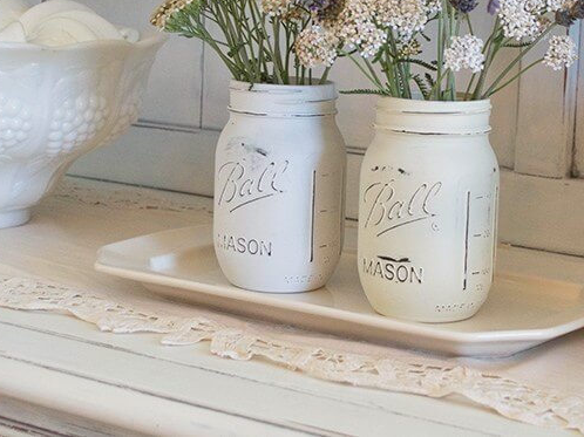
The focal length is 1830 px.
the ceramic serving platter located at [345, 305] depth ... 111 centimeters
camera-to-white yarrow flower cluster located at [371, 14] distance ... 104 centimeters
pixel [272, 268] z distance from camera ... 112 centimeters
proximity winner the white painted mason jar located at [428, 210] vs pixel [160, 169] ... the white painted mason jar located at [428, 210]
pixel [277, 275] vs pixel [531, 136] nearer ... pixel [277, 275]
